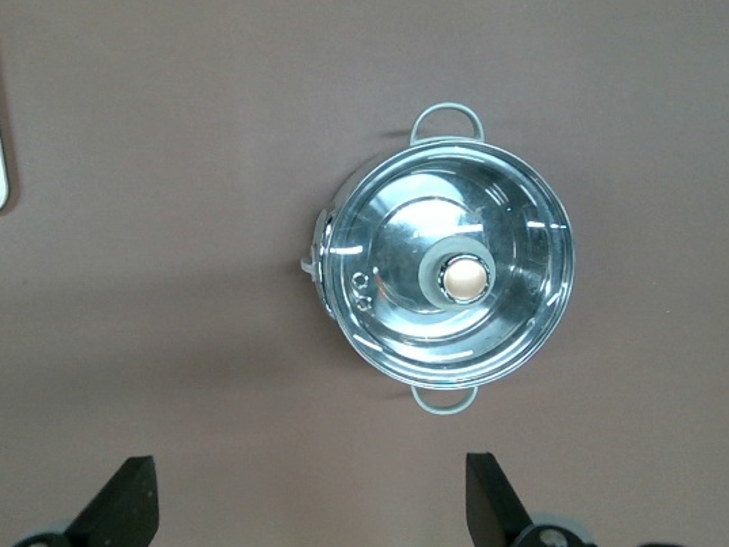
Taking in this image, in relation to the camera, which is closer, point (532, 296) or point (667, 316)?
point (532, 296)

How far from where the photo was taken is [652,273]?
0.661 metres

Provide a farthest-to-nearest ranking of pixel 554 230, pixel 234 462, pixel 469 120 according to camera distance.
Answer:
pixel 234 462, pixel 469 120, pixel 554 230

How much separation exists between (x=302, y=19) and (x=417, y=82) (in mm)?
147

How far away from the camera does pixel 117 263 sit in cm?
60.8

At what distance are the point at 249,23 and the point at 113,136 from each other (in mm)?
200

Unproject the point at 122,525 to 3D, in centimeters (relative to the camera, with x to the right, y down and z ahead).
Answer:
(-5.8, 6.1, 12.4)

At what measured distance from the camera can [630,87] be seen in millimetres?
623

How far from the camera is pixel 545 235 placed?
1.758 ft

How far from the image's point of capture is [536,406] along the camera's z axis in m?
0.677

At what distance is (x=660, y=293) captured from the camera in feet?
2.185

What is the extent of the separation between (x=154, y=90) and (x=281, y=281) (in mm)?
261

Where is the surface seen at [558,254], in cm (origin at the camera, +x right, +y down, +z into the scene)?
(19.2, -1.9, 52.7)

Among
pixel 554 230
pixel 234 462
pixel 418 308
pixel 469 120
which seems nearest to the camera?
pixel 554 230

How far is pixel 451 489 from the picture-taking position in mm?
686

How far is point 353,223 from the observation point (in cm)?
52.7

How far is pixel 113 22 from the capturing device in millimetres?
567

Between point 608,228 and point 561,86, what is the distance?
7.10 inches

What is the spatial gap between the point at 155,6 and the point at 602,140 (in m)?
0.535

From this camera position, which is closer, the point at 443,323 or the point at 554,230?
the point at 554,230

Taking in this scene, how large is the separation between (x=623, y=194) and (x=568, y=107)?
0.126 m

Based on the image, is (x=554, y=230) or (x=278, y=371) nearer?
(x=554, y=230)

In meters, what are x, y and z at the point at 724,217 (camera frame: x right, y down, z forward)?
(0.443, -0.069, 0.657)
